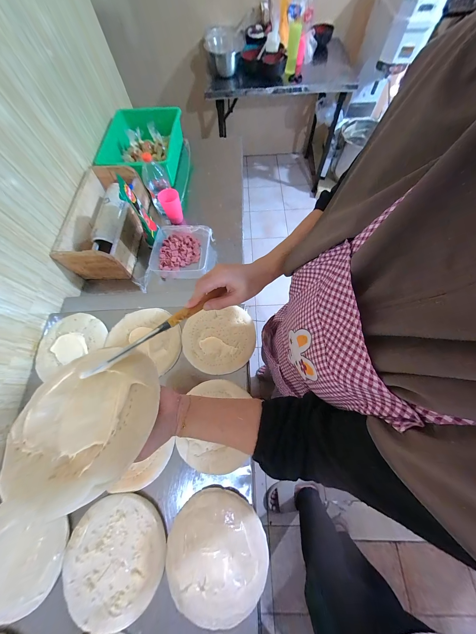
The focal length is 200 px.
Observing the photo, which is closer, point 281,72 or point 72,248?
point 72,248

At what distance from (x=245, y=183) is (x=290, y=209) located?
0.49 metres

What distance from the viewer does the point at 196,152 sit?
1301mm

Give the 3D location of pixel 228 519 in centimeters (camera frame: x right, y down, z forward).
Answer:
(-2.1, 42.5, 42.8)

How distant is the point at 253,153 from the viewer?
196.1 cm

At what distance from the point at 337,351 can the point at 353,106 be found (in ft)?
7.34

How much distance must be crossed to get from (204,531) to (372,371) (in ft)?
1.68

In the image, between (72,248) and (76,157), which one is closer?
(72,248)

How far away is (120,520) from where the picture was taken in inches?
17.03

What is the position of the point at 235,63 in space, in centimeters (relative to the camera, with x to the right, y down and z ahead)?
(-1.7, -151.0, 121.8)

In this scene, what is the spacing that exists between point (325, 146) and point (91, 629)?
8.407ft

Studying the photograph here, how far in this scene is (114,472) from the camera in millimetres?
227

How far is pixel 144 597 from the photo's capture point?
1.280ft

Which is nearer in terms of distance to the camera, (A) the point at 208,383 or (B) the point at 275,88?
(A) the point at 208,383

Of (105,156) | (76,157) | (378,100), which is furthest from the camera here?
(378,100)

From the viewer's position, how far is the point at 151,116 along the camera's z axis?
3.221ft

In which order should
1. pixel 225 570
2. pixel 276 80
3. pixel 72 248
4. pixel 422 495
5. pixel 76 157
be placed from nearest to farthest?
1. pixel 422 495
2. pixel 225 570
3. pixel 72 248
4. pixel 76 157
5. pixel 276 80

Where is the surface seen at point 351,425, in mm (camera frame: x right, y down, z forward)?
(139, 132, 250)

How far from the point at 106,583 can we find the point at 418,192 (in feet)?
2.46

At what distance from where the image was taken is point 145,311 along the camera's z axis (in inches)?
23.68

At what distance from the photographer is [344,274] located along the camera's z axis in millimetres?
192

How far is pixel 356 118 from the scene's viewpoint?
159.8cm

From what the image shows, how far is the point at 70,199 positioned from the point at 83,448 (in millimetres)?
890
